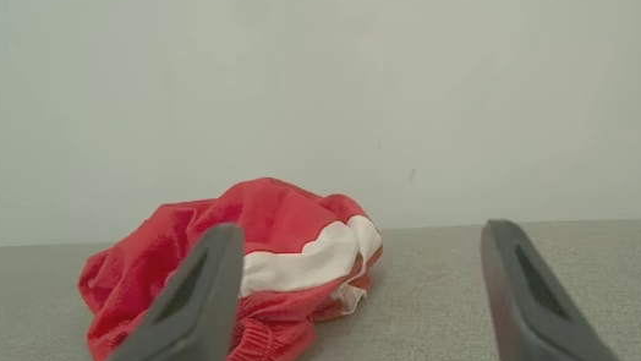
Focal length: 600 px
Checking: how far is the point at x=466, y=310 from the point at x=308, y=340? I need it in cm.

10.4 cm.

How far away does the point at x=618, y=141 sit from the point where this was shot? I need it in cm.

59.6 cm.

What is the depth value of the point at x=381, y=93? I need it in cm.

65.6 cm.

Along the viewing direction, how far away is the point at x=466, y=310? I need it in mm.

369 mm.

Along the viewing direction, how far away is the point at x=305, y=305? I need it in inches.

13.0 in.

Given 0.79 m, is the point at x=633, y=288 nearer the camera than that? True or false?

True.

